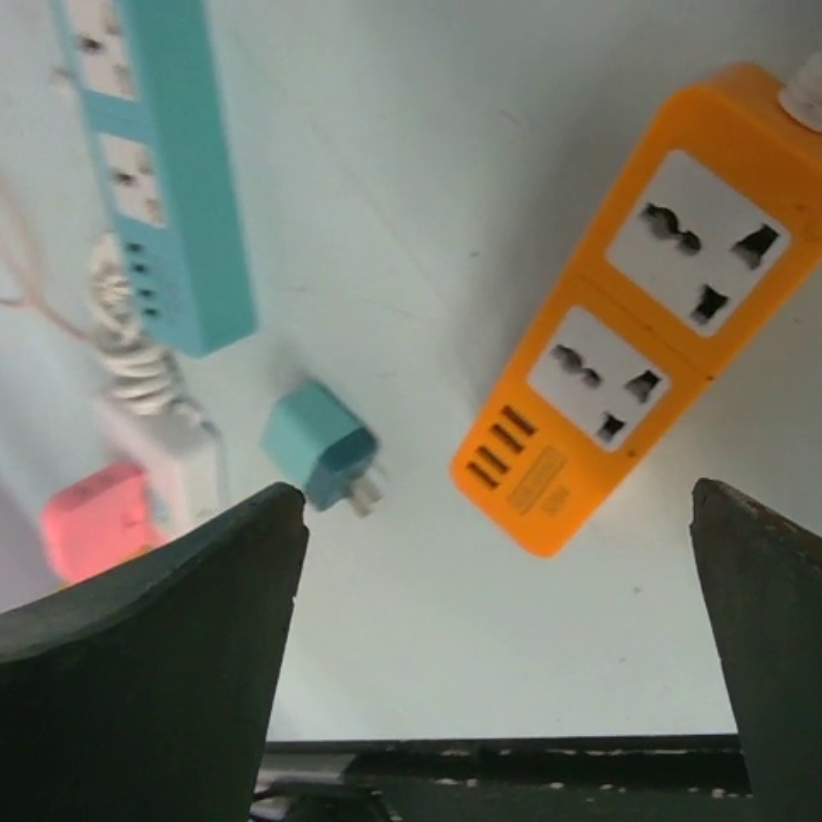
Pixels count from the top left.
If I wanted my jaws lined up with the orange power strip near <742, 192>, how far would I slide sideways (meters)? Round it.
right: 0.05 m
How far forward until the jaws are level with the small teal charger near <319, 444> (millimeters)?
110 mm
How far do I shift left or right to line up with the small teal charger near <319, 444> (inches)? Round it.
left: 3 in
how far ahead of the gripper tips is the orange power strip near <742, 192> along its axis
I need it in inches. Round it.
2 in
